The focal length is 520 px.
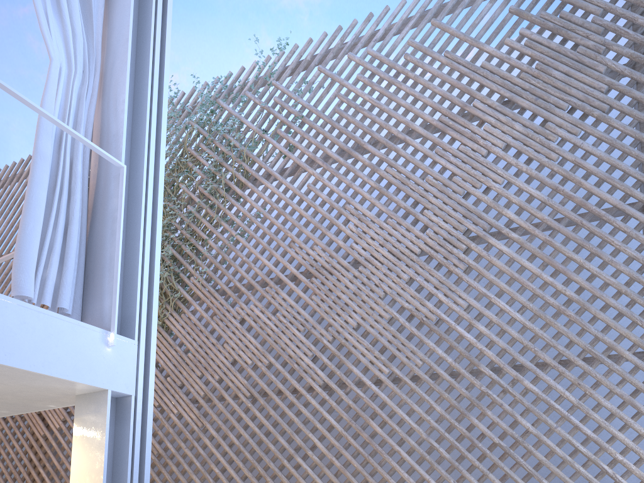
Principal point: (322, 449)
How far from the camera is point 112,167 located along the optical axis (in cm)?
154

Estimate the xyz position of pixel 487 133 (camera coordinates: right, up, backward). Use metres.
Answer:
(0.93, 1.78, -2.92)

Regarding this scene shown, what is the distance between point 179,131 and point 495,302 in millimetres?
2834

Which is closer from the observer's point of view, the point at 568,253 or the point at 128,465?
the point at 128,465

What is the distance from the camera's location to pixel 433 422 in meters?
2.86

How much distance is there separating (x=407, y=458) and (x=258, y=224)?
6.31ft

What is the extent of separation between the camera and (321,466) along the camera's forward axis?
3.11 metres

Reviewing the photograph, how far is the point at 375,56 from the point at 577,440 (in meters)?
2.82

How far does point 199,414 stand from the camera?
11.6 ft

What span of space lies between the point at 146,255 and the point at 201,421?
2022mm

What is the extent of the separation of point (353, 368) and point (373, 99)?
173cm

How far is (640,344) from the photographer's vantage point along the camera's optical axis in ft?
8.14

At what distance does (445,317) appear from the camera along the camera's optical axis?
9.50ft

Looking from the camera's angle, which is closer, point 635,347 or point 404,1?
point 635,347

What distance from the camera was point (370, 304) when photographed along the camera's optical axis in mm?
3099

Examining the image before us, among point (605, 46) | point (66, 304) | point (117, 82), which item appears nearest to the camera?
point (66, 304)

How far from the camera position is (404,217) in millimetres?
3139

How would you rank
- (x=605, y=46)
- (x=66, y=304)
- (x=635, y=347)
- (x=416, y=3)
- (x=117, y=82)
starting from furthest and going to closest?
(x=416, y=3) → (x=605, y=46) → (x=635, y=347) → (x=117, y=82) → (x=66, y=304)

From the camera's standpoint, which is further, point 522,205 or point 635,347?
point 522,205

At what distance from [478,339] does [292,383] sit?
114cm

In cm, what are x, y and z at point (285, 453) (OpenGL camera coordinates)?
(-33, -4, -478)

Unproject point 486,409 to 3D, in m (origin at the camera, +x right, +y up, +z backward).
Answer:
(0.87, 0.22, -2.75)

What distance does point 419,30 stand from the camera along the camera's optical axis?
3244 mm
